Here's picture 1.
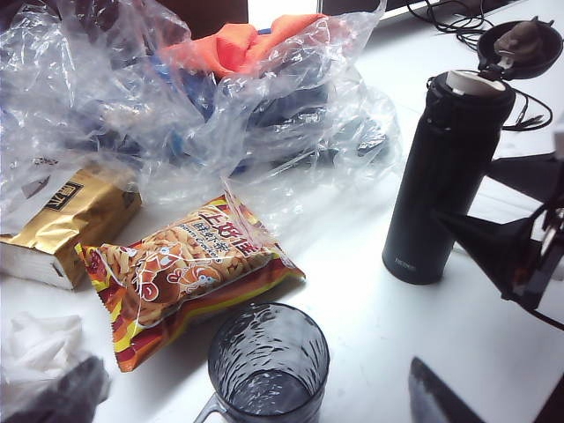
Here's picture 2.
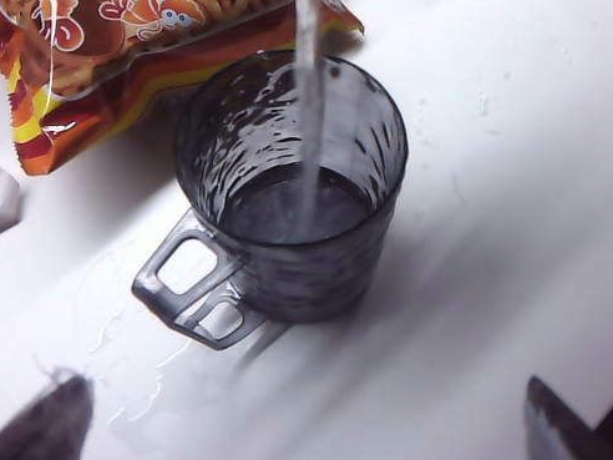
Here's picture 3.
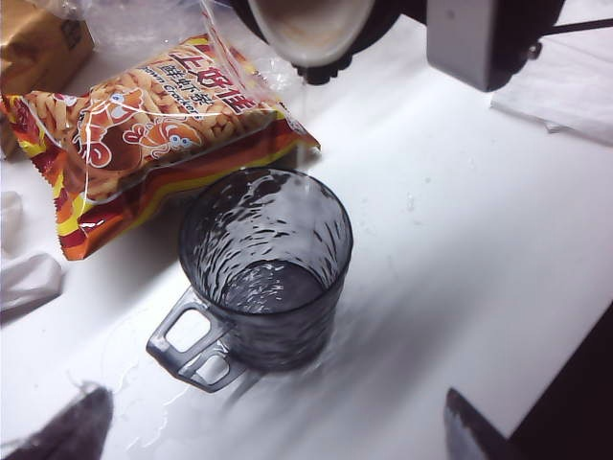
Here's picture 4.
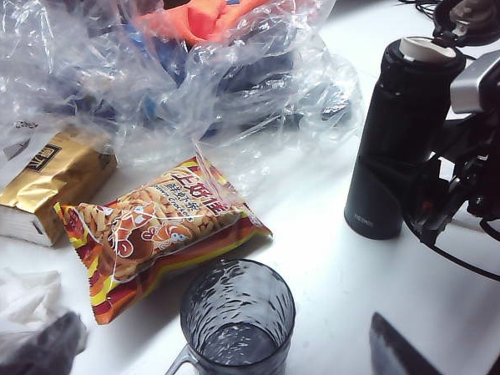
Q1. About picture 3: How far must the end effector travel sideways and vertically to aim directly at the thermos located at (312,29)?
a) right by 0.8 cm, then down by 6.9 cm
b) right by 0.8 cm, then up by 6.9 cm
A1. b)

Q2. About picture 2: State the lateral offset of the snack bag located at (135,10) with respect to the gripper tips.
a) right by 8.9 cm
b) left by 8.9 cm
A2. b)

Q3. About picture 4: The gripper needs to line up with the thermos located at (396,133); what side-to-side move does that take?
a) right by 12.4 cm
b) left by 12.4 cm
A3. a)

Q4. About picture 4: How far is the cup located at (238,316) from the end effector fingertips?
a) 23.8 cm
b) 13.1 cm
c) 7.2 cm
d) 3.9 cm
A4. a)

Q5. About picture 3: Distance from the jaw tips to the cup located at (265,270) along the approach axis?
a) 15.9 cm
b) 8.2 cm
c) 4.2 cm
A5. a)

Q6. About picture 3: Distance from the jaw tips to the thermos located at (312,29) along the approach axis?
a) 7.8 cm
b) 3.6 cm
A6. a)

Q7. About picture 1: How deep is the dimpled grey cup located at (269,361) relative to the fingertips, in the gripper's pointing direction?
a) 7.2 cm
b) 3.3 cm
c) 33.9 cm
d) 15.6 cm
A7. d)

